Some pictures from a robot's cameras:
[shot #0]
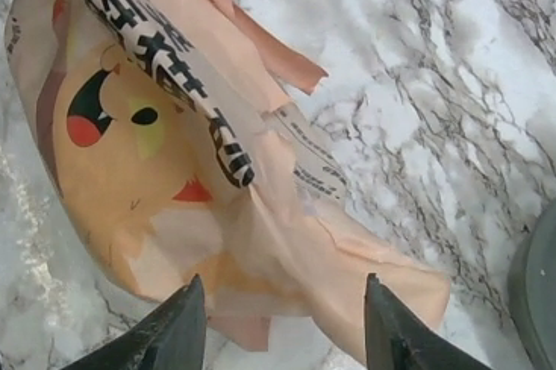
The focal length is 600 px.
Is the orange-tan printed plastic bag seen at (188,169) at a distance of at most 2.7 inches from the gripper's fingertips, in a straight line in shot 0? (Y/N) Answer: N
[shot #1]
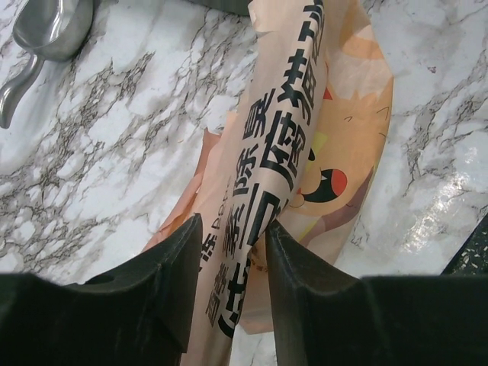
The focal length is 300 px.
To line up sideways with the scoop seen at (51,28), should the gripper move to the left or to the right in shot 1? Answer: left
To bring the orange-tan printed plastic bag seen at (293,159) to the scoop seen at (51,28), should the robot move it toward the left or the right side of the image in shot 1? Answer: left
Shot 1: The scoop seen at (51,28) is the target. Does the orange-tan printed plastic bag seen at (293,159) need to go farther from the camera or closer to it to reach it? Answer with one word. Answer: farther
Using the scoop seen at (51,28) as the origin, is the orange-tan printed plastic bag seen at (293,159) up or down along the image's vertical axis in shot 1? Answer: down
